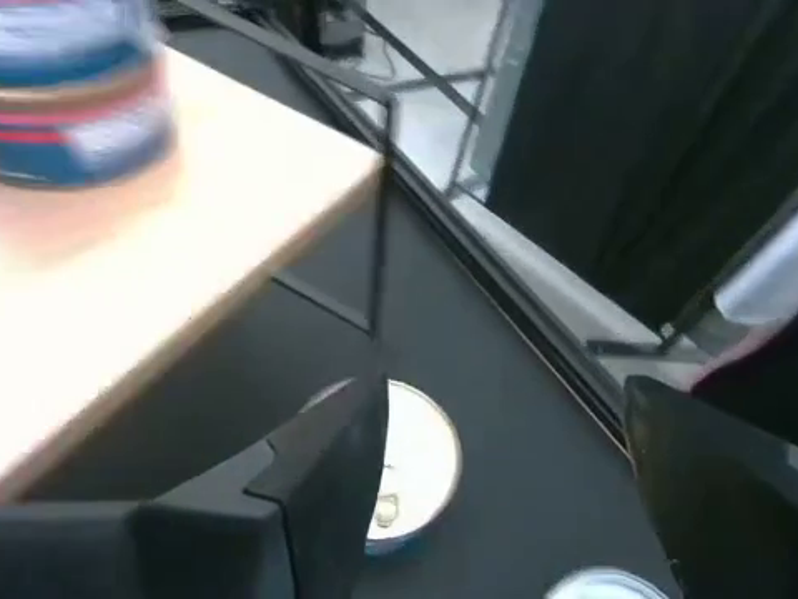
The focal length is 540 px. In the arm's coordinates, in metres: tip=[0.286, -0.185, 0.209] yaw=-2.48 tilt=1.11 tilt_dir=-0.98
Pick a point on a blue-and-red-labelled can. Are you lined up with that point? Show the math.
Blue-and-red-labelled can: pixel (67, 135)
Spot straight below the gripper: below the image
Gap right in the image: about -0.151 m
Gap up in the image: about 0.114 m
Image right, in the arm's axes = (cos(yaw), sin(yaw)) = (cos(-2.48), sin(-2.48)) = (-0.789, -0.614)
Image up, in the arm's axes = (-sin(yaw), cos(yaw)) = (0.614, -0.789)
Move = gap right * image right + gap up * image up = -0.151 * (-0.789, -0.614) + 0.114 * (0.614, -0.789) = (0.189, 0.003) m
Goal = tip + move = (0.286, -0.185) + (0.189, 0.003) = (0.475, -0.182) m
Length of the move = sqrt(0.189^2 + 0.003^2) = 0.189 m
Lined up (within 0.02 m)? 0.189 >= 0.02, so no
